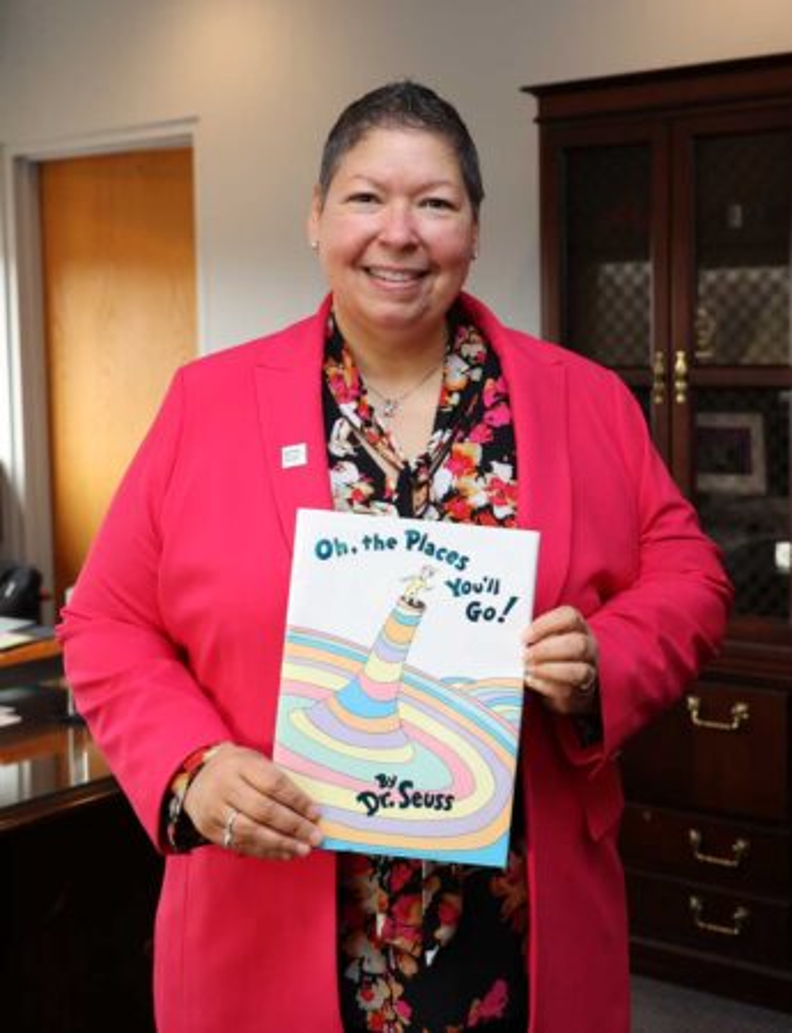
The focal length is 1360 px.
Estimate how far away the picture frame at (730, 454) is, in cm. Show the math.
Endpoints: (730, 412), (730, 495)
Real size ≈ 19.6 cm
Size in pixels = 495 - 412 = 83 px
Distance from the camera = focal length × real size / size in pixels = 1360 × 19.6 / 83 = 321.2 cm
